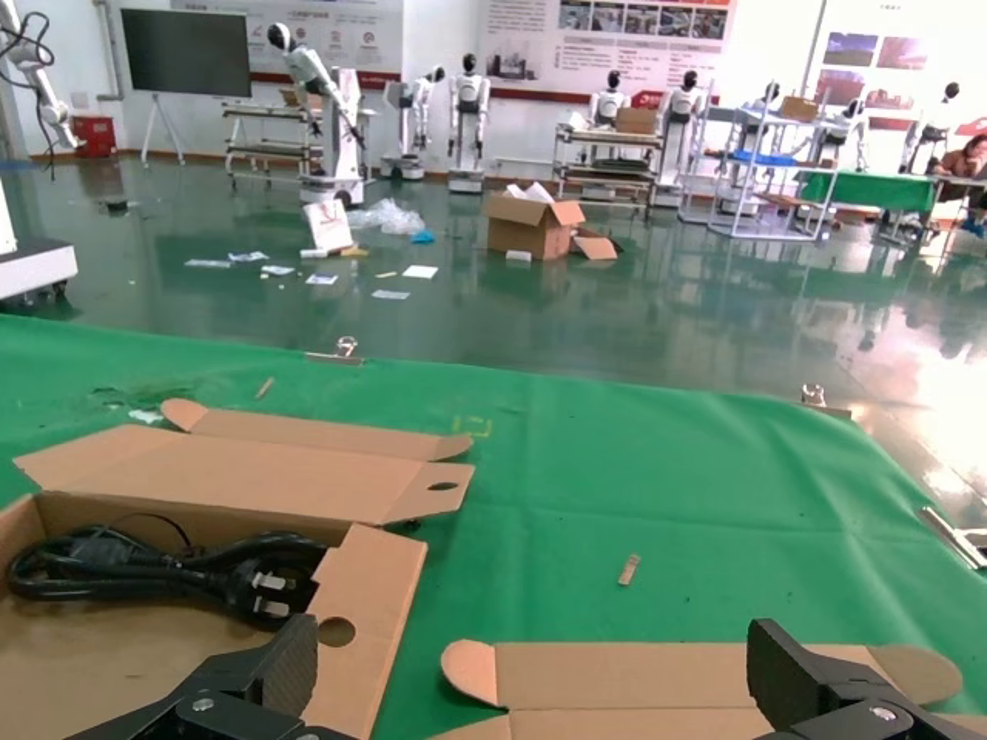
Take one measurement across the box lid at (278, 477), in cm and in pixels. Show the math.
Physical span: about 32.1 cm
Edges: (37, 452), (463, 497)
Span in the image = sqrt((463 - 37)^2 + (497 - 452)^2) = 428 px
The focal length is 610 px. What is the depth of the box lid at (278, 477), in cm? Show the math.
Distance = focal length * physical span / span in the image = 610 * 32.1 / 428 = 45.8 cm
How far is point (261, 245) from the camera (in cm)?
393.8
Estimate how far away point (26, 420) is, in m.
0.565
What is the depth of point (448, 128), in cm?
583.4
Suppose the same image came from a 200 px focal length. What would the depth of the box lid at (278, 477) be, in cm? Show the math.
Distance = focal length * physical span / span in the image = 200 * 32.1 / 428 = 15.0 cm
